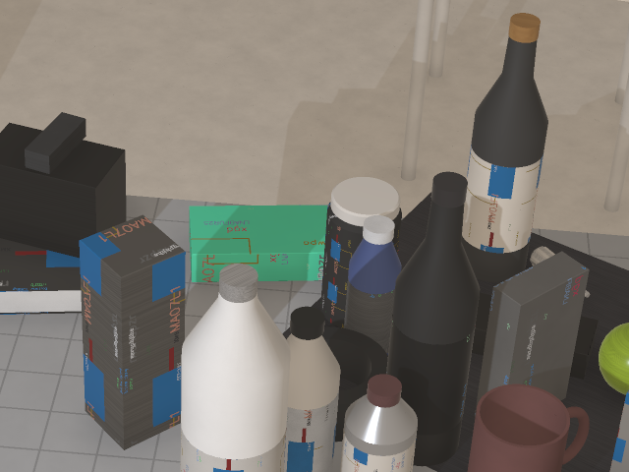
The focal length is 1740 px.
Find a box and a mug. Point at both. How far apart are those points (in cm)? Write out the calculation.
Box: pixel (133, 329), depth ≈ 156.1 cm
Mug: pixel (524, 426), depth ≈ 161.7 cm
Difference in the image plane ≈ 36.9 cm
Depth difference = 161.7 − 156.1 = 5.6 cm
Distance = √(difference in the image plane² + depth difference²) = √(36.9² + 5.6²) = 37.3 cm
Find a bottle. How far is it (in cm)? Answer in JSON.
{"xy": [311, 395], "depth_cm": 151.8}
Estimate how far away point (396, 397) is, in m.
1.526
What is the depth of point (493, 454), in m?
1.543
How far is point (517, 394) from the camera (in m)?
1.596
